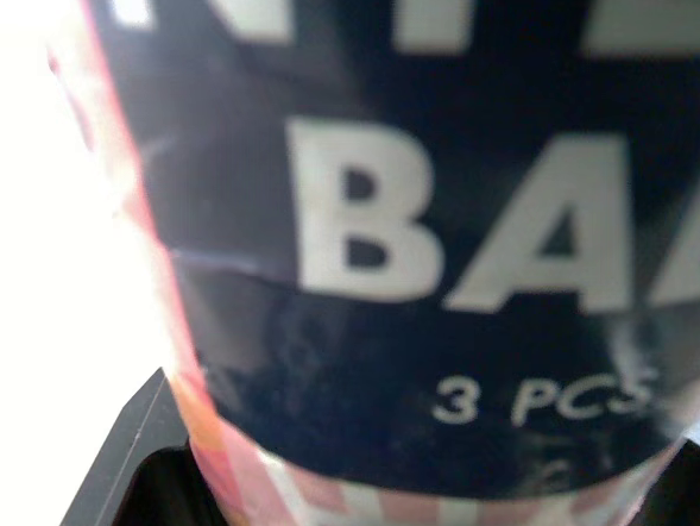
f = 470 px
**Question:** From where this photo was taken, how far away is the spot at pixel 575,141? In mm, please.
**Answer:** 37 millimeters

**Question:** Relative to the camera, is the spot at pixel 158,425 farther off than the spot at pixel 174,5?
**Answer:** yep

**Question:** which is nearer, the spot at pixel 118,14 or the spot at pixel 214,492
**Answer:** the spot at pixel 118,14

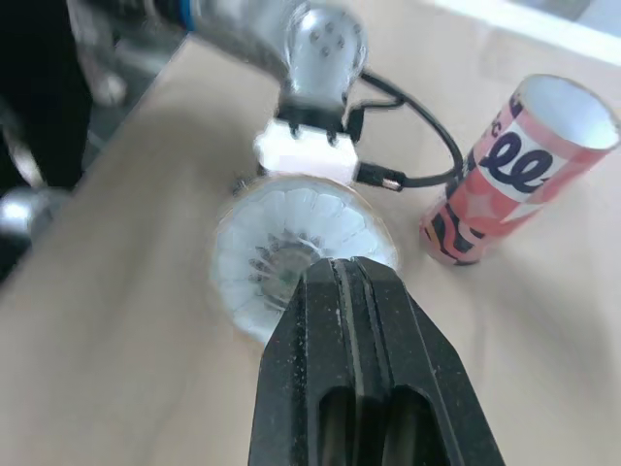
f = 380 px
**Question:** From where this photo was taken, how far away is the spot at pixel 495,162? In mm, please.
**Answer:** 253 millimeters

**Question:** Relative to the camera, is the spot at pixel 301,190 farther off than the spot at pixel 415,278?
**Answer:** nope

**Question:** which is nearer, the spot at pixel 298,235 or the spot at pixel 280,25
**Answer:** the spot at pixel 298,235

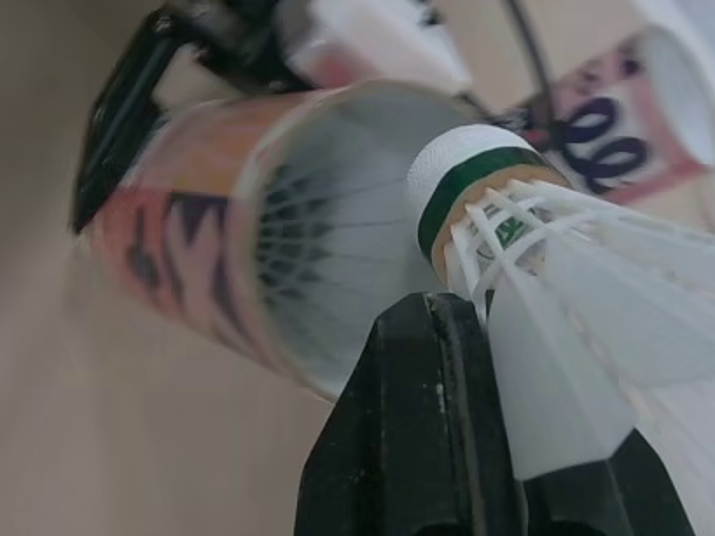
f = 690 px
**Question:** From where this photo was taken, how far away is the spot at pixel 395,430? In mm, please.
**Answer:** 64 millimeters

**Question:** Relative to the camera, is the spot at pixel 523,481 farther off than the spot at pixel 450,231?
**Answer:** nope

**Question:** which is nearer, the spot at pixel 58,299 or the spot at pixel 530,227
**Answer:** the spot at pixel 530,227

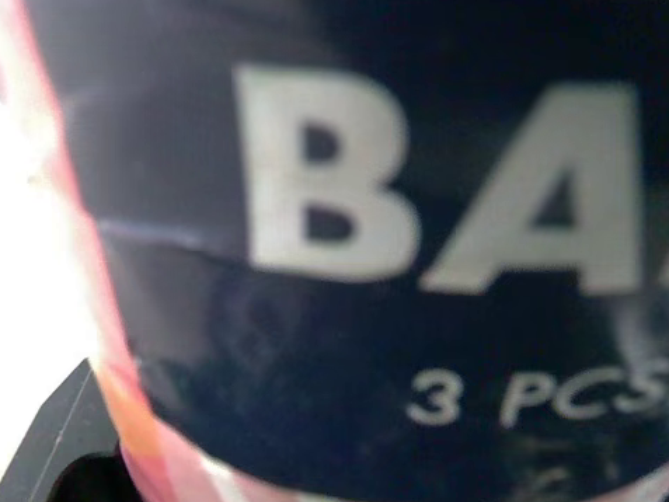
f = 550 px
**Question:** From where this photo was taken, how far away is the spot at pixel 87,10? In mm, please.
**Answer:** 38 millimeters

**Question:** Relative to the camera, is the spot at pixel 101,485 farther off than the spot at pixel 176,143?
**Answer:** yep

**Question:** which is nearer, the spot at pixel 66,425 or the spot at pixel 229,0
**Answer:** the spot at pixel 229,0

